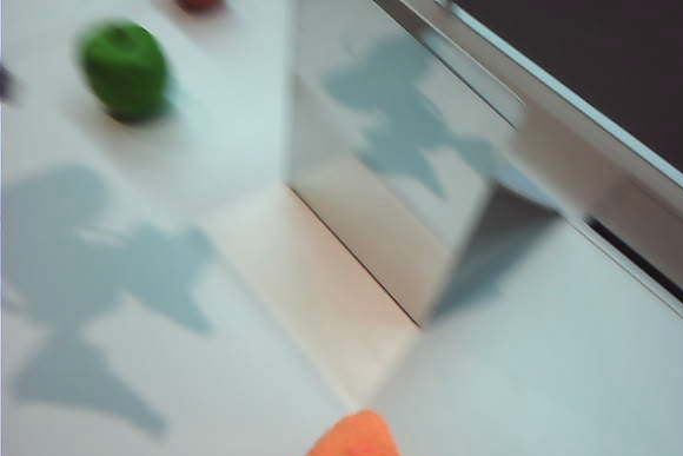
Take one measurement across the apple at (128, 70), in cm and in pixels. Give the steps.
True size: about 7.7 cm
Endpoints: (90, 90), (164, 53)
Size in pixels = sqrt((164 - 90)^2 + (90 - 53)^2) = 83 px
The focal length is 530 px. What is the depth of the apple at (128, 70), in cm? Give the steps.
Distance = focal length * true size / size in pixels = 530 * 7.7 / 83 = 49.2 cm
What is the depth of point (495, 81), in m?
0.292
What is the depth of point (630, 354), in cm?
49.1
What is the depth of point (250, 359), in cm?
43.6
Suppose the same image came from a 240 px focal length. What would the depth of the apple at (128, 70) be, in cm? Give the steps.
Distance = focal length * true size / size in pixels = 240 * 7.7 / 83 = 22.3 cm
